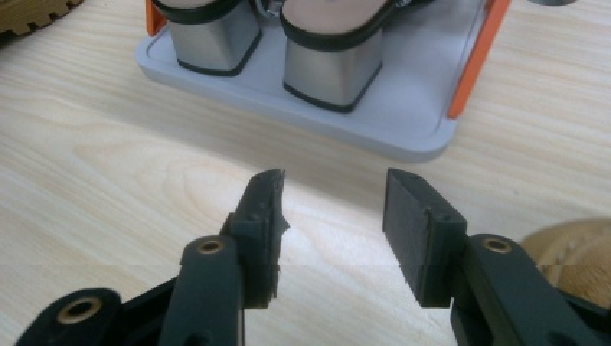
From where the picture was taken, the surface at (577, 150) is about 176 mm away.
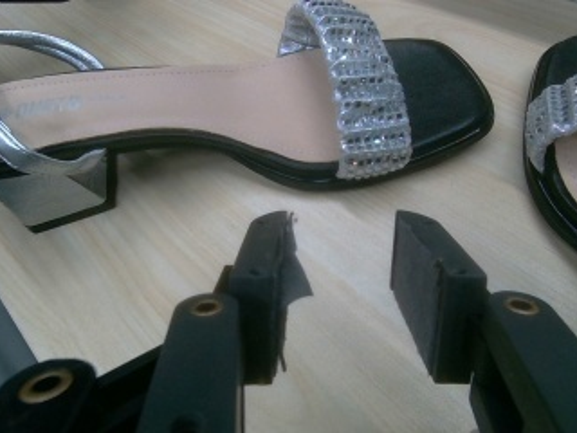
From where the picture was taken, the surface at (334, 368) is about 140 mm away.
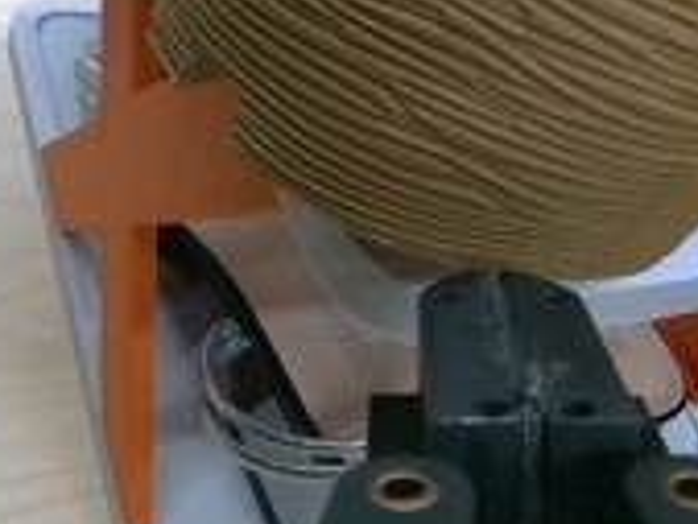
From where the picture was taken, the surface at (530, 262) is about 120 mm away.
